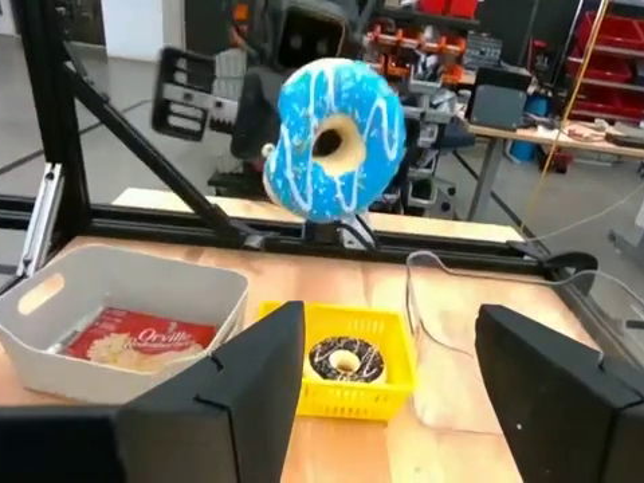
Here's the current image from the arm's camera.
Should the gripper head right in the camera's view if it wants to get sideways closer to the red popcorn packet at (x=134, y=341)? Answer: No.
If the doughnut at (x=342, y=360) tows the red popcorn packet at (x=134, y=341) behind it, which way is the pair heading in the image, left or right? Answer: Right.
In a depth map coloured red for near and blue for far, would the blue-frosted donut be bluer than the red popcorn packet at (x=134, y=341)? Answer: No.
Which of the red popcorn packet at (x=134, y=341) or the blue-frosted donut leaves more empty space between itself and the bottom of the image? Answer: The blue-frosted donut.
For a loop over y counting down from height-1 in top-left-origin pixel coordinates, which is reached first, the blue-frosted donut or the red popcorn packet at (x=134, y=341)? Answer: The red popcorn packet.
